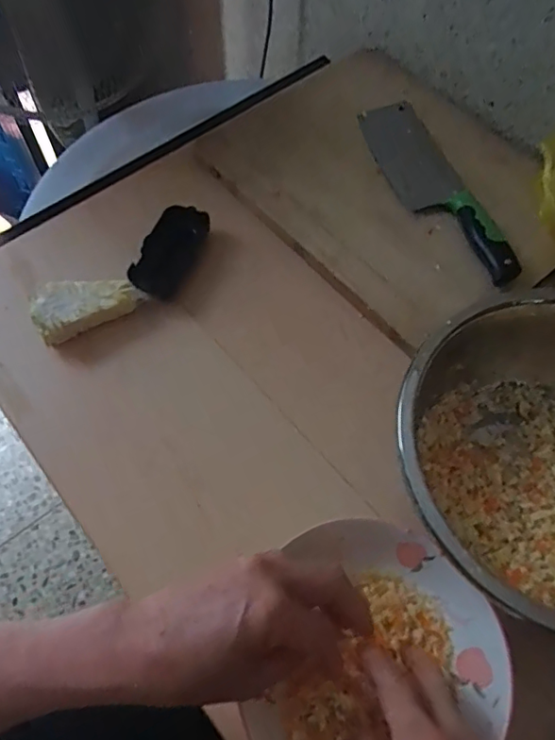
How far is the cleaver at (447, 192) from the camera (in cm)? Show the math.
Endpoints: (373, 109), (501, 287)
Actual span ≈ 24.1 cm
Apparent span = √((501 - 373)² + (287 - 109)²) = 219 px
Focal length ≈ 530 px
Depth = focal length × actual span / apparent span = 530 × 24.1 / 219 = 58.3 cm
